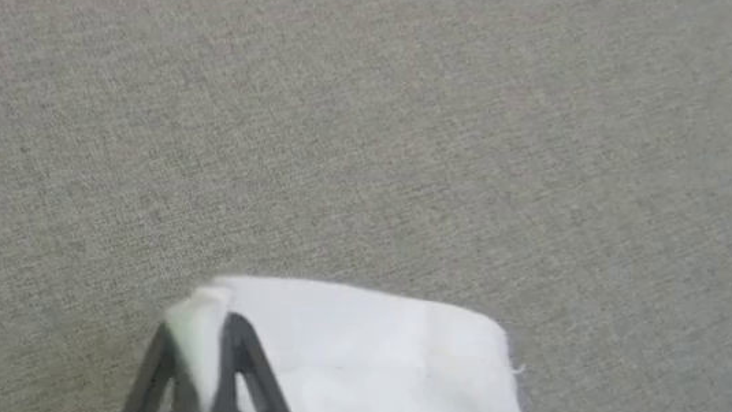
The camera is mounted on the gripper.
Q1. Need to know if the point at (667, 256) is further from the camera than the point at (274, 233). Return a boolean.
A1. True

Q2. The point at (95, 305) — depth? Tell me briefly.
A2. Somewhere near 13.6 centimeters.

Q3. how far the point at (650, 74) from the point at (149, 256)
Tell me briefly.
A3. Around 16.3 centimeters, point to point.

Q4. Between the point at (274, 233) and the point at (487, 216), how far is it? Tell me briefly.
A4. Roughly 5.8 centimeters in a straight line.

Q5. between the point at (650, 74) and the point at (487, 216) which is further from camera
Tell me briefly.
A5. The point at (650, 74) is the farther one.

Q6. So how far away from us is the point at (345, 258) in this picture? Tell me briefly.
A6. The depth is 16.9 centimeters.

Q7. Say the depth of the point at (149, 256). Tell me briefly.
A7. Maybe 14.7 centimeters.

